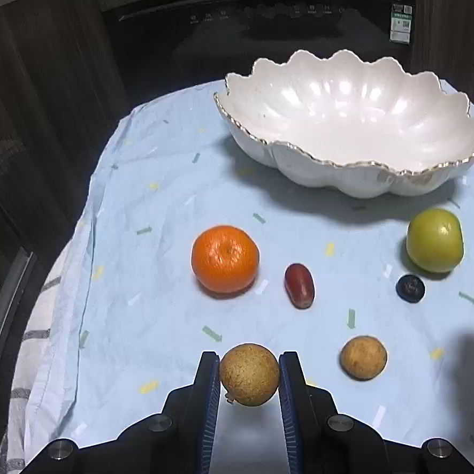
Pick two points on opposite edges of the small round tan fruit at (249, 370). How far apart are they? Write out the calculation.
Actual size ≈ 2.3 cm
Edge pixels: (249, 343), (249, 406)
Apparent size = 406 - 343 = 63 px
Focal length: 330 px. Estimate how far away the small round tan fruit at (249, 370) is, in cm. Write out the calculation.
Distance = focal length * actual size / apparent size = 330 * 2.3 / 63 = 12.0 cm
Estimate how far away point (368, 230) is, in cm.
25.9
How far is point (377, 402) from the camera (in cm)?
17.8
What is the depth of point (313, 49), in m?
0.50
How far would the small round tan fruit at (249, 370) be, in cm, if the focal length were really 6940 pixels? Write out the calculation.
Distance = focal length * actual size / apparent size = 6940 * 2.3 / 63 = 253.4 cm
